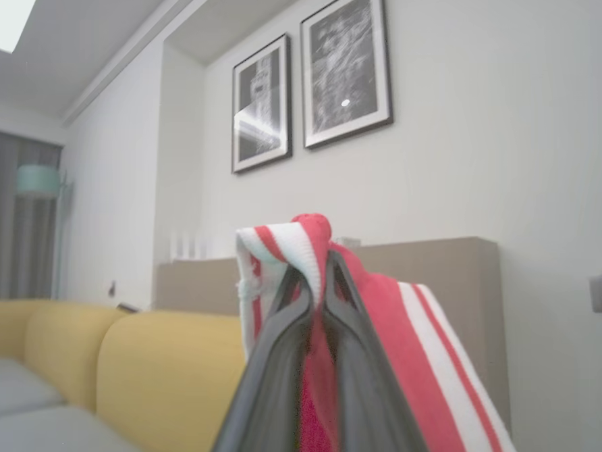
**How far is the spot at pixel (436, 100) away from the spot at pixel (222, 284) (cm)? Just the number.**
104.4

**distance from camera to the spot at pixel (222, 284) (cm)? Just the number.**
132.8

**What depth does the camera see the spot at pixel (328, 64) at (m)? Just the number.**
1.418

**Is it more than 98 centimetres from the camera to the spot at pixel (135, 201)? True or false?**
true

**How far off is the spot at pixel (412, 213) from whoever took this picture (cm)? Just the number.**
111.9

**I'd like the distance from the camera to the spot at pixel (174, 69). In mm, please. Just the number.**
1978

